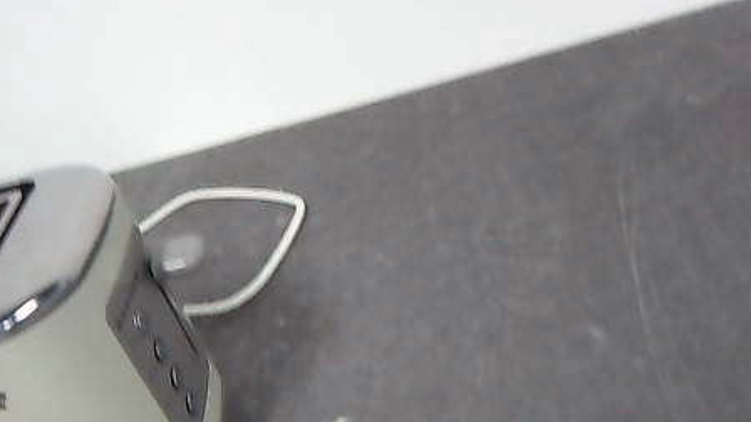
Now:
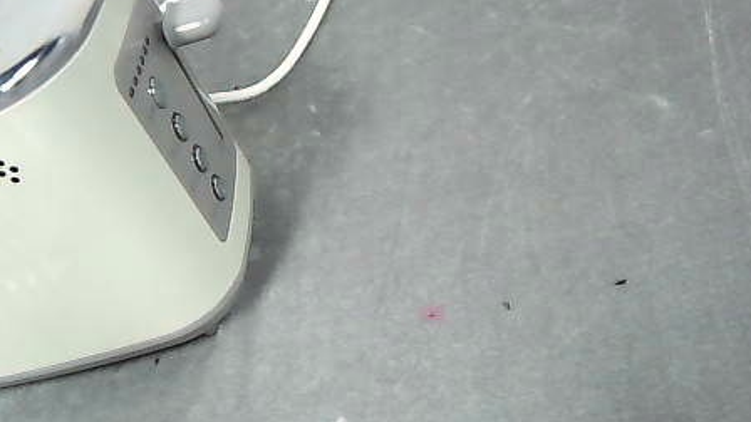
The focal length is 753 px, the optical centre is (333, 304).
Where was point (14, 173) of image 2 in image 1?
[1, 400]
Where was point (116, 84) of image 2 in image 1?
[106, 319]
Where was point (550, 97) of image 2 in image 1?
[498, 323]
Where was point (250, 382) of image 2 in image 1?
out of view
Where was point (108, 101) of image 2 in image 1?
[97, 335]
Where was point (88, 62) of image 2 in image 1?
[83, 302]
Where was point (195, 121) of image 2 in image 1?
[174, 344]
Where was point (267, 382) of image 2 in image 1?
out of view
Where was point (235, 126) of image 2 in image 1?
[208, 338]
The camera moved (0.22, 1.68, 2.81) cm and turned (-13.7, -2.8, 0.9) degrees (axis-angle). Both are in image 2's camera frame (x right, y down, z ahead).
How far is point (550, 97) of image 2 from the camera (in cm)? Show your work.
Match in image 1: (498, 323)
Lens distortion: small
With the camera's turn undone = (498, 323) rotated by (13.7, 2.8, -0.9) degrees = (540, 136)
Disparity in y = 136 - 97 = 39 px
Pixels from centre = 136 - 304 = -168 px
Depth = (focal length · move down - pixels from centre · move ahead) / disparity = (753 · 1.68 - (-168) · 2.81) / 39 = (1265.04 - (-472.08)) / 39 = 1737.12 / 39 = 44.5 cm
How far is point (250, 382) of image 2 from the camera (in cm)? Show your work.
Match in image 1: out of view, so can't triangulate
Depth ≈ 39.1 cm
